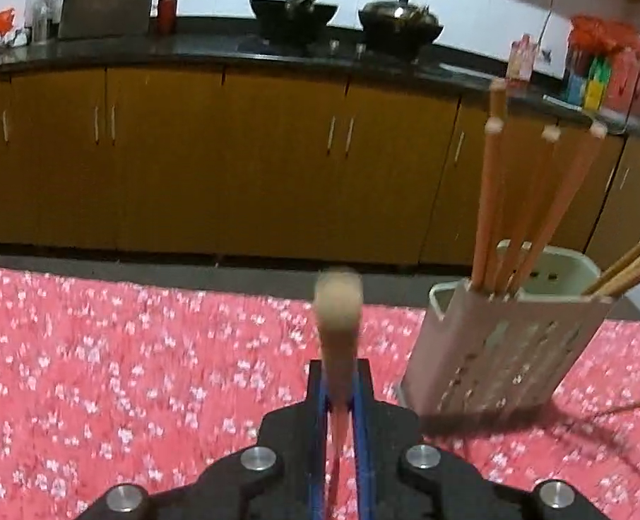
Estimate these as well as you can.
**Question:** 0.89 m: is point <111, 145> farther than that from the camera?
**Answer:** yep

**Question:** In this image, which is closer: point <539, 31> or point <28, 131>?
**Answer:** That's point <28, 131>.

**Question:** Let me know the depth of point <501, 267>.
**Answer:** Point <501, 267> sits about 0.23 m away.

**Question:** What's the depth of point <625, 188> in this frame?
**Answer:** Roughly 1.54 m from the viewpoint.

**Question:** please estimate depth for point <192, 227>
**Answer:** Around 1.48 m.

